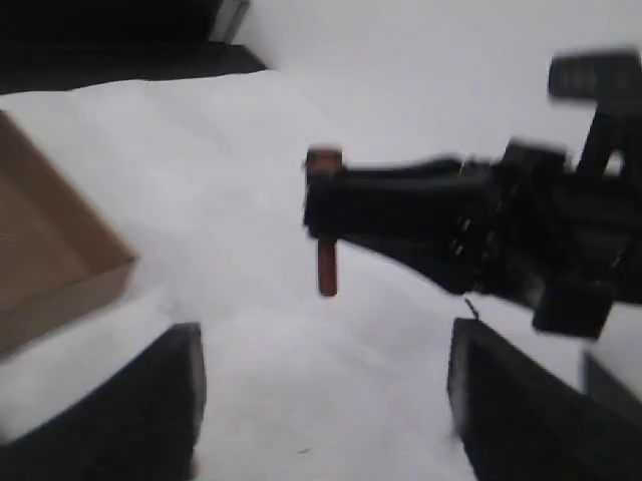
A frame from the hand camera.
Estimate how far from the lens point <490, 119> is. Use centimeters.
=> Approximately 57.9 centimeters.
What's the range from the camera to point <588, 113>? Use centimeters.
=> Roughly 52.1 centimeters.
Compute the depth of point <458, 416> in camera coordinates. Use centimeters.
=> Approximately 9.4 centimeters.
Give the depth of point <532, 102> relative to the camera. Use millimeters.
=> 552 millimeters, roughly.
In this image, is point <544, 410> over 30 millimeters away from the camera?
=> Yes.
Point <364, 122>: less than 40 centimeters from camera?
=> No.
